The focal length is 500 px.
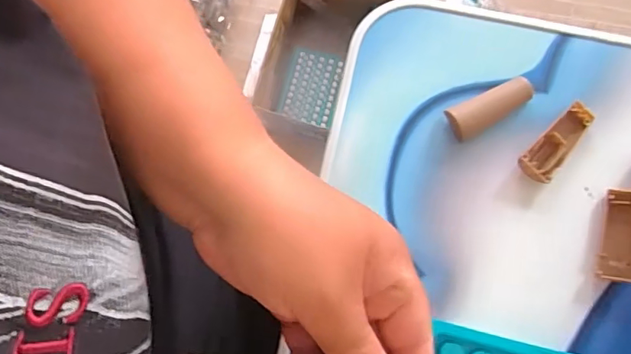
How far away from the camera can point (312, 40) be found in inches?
34.96

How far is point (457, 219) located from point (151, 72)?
0.175m

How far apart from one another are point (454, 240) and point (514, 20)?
13.8 centimetres

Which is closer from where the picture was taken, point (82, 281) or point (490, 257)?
point (82, 281)

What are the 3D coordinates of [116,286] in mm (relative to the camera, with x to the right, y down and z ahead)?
(-76, 42, 190)

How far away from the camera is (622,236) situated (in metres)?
0.274

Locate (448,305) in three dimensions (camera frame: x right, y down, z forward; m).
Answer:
(0.072, 0.070, 0.270)

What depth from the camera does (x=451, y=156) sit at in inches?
11.28

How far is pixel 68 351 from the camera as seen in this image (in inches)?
6.83

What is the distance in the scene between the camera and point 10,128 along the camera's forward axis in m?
0.158

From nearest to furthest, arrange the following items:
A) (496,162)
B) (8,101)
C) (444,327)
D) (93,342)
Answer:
(8,101) < (93,342) < (444,327) < (496,162)

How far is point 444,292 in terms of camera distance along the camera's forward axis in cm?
27.1

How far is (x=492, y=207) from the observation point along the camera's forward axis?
0.279 m

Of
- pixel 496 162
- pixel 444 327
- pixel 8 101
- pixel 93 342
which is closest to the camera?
pixel 8 101

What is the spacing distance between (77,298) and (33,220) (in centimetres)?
3.3

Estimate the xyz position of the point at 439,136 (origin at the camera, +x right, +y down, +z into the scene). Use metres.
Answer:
(0.072, -0.024, 0.291)

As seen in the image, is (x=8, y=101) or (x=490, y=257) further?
(x=490, y=257)

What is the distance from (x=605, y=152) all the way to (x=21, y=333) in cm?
29.8

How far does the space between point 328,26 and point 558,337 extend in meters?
0.716

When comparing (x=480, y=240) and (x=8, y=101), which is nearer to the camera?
(x=8, y=101)

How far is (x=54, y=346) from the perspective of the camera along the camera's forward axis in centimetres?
16.9

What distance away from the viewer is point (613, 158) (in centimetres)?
28.8

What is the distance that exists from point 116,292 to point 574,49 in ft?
0.923
